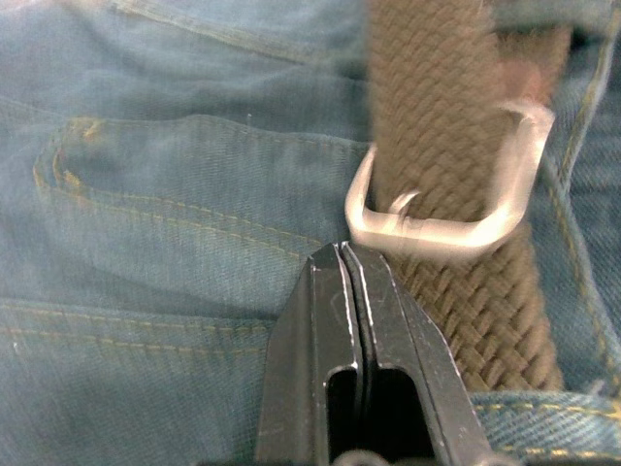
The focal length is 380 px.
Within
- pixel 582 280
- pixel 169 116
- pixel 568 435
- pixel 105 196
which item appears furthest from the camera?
pixel 169 116

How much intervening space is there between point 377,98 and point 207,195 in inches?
2.22

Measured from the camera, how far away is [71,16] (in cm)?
19.4

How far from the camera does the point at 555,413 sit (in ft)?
0.218

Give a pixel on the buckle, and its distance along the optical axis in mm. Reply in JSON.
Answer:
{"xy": [442, 233], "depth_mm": 83}

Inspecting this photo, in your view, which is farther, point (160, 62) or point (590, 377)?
point (160, 62)

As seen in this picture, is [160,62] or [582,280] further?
[160,62]

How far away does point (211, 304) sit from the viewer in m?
0.093

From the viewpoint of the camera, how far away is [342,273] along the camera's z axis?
0.254 ft

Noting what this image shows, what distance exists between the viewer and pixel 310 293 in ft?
0.233

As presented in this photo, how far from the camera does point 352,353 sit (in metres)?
0.060

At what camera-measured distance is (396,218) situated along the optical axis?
0.297 feet

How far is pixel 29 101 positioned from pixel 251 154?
114 millimetres

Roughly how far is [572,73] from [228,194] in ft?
0.371

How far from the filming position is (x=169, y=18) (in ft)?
0.614

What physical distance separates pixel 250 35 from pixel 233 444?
162 mm

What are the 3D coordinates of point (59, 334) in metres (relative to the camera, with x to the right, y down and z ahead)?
(-0.061, 0.025, 0.091)

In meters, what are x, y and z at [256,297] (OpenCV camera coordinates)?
(-0.013, 0.016, 0.094)
